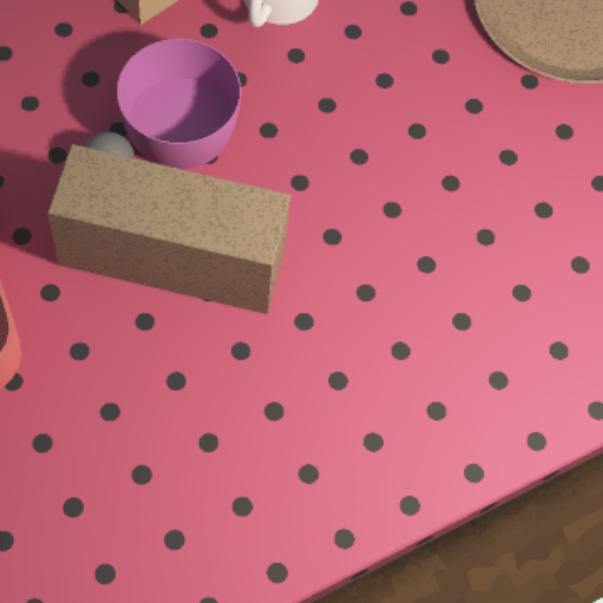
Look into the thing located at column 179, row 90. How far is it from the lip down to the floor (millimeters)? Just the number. 48
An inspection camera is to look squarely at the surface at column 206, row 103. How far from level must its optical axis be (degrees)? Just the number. 90
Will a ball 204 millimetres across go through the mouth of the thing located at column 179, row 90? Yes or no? no
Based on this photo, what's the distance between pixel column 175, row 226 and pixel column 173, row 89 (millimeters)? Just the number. 196
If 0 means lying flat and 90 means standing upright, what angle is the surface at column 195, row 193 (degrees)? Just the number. 0
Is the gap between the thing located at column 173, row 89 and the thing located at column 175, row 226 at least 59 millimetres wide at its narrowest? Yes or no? no
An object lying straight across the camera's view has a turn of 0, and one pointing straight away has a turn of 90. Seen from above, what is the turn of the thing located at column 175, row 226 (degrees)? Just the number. 13
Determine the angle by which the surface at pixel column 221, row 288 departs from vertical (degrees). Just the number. 0
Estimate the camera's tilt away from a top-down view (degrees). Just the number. 25
